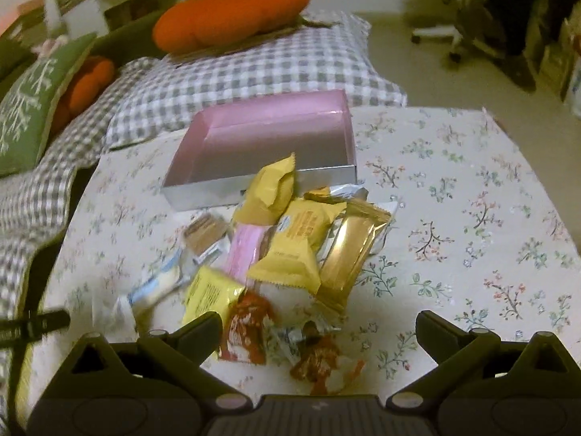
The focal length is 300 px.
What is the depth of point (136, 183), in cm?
42.6
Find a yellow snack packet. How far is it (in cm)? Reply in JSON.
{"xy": [268, 195], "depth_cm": 27.5}
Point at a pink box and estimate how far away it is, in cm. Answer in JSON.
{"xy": [228, 142], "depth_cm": 45.2}
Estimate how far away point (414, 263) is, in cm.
30.2
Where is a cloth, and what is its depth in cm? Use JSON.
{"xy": [480, 249], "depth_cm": 30.4}
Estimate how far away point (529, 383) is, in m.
0.05
